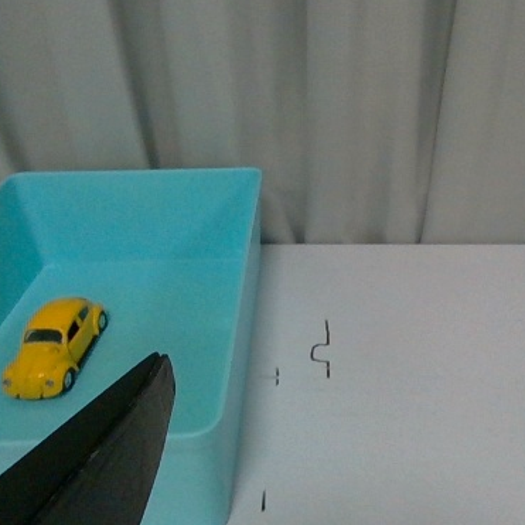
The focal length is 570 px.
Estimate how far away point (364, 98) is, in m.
0.494
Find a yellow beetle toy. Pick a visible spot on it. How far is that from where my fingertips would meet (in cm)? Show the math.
Where the fingertips would meet: pixel (390, 358), depth: about 10.2 cm
Yellow beetle toy: pixel (55, 345), depth: about 41.5 cm
Forward = object depth - fingertip depth = 41.5 - 10.2 = 31.3 cm
Right of the fingertips: about -21.9 cm
Down from the fingertips: about 5.8 cm
Distance = sqrt(forward^2 + right^2 + down^2) = sqrt(31.3^2 + (-21.9)^2 + 5.8^2) = 38.6 cm
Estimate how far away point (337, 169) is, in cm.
53.4
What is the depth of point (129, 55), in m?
0.483
